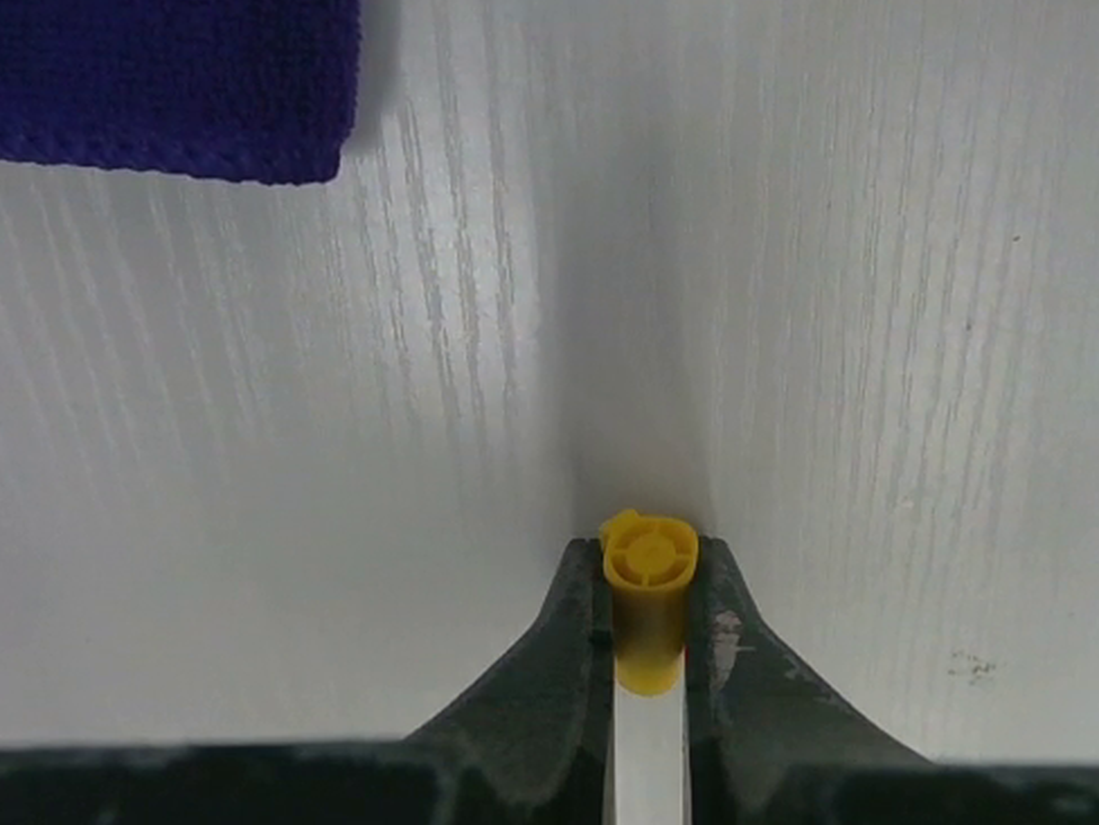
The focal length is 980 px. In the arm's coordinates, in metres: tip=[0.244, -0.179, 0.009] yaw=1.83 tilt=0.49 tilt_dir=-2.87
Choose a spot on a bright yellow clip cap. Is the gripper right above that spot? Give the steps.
Bright yellow clip cap: at (649, 544)
Going straight down, the gripper lands at: (656, 556)
Error right in the picture ≈ 0.000 m
Error up in the picture ≈ 0.010 m
Picture right, in the arm's axes = (cos(yaw), sin(yaw)) = (cos(1.83), sin(1.83)) = (-0.256, 0.967)
Picture up, in the arm's axes = (-sin(yaw), cos(yaw)) = (-0.967, -0.256)
Move = error right · picture right + error up · picture up = 0.000 · (-0.256, 0.967) + 0.010 · (-0.967, -0.256) = (-0.010, -0.003) m
New position = tip + move = (0.244, -0.179) + (-0.010, -0.003) = (0.234, -0.182) m
Distance to move = √((-0.010)² + (-0.003)²) = 0.010 m
Lined up (within 0.02 m)? 0.010 < 0.02, so yes
